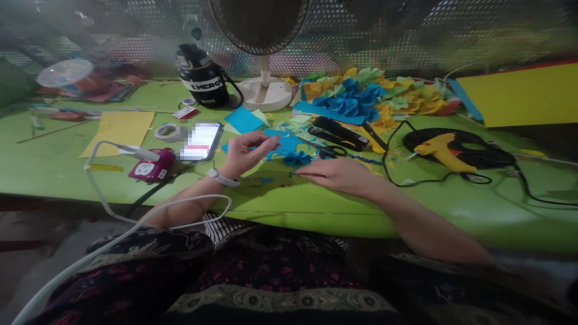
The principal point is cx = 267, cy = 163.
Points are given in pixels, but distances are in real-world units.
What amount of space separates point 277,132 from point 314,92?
0.764 feet

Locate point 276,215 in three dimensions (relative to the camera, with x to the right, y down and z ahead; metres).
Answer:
(0.018, 0.132, 0.271)

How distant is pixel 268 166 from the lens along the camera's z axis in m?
0.336

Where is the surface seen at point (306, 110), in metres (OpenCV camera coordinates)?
(0.121, -0.215, 0.429)

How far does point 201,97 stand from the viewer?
0.413 meters

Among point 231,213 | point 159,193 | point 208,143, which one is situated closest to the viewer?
point 231,213

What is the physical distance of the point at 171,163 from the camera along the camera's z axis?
13.48 inches

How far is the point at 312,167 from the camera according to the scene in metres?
0.233

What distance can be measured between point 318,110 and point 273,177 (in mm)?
309

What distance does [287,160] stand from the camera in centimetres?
33.0

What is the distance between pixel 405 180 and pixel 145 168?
1.864 ft

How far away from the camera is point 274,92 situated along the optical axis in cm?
43.6

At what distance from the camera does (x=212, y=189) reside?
24.7 cm

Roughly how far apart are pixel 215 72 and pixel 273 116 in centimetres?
20.8

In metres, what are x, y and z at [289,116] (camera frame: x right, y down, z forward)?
(0.069, -0.193, 0.426)

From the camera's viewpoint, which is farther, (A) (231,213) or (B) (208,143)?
(B) (208,143)

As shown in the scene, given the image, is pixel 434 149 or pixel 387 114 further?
pixel 387 114

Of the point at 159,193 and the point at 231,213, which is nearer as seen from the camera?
the point at 231,213

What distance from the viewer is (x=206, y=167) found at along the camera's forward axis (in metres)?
0.342

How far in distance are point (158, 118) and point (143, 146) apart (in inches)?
5.31

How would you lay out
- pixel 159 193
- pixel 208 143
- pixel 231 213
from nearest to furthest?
1. pixel 231 213
2. pixel 159 193
3. pixel 208 143

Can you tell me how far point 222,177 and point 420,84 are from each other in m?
0.693

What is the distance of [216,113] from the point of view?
17.69 inches
